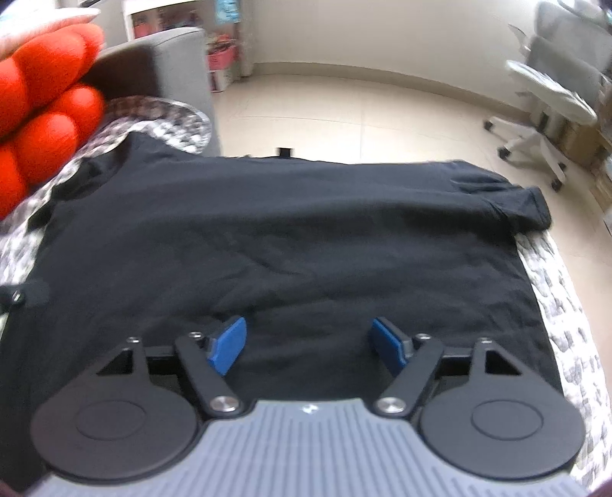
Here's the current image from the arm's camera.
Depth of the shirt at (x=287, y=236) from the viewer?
It's about 20.8 cm away.

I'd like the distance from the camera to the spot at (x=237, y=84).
165.5 cm from the camera.

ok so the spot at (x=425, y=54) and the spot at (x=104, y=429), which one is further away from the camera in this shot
the spot at (x=425, y=54)

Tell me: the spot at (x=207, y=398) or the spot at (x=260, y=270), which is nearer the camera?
The spot at (x=207, y=398) is nearer.

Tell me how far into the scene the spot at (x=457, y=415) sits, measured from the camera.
Around 5.1 cm.

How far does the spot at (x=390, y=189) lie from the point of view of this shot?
Looks like 24.7 cm.

